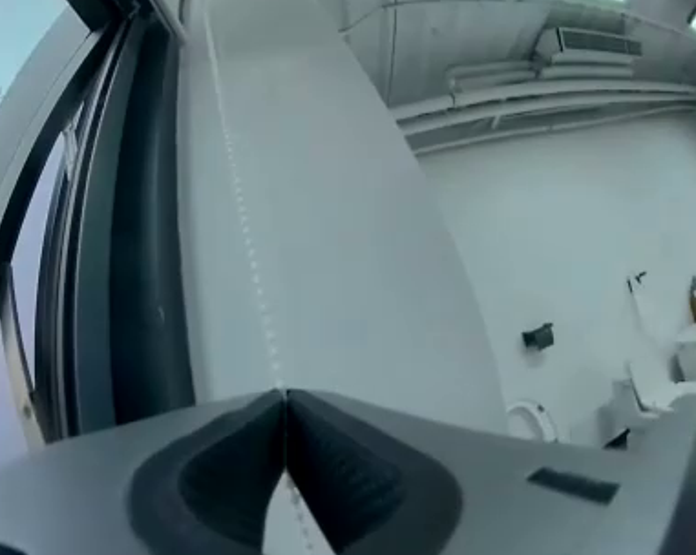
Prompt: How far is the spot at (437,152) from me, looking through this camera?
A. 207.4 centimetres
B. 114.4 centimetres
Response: A

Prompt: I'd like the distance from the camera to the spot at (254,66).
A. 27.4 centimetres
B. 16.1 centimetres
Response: A

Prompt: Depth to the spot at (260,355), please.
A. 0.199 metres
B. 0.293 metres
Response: A

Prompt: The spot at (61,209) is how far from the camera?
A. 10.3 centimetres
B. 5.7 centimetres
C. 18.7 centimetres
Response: C

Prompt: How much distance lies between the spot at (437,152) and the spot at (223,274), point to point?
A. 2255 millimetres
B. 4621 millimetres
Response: A

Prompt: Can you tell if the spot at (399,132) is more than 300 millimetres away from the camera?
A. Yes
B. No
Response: B

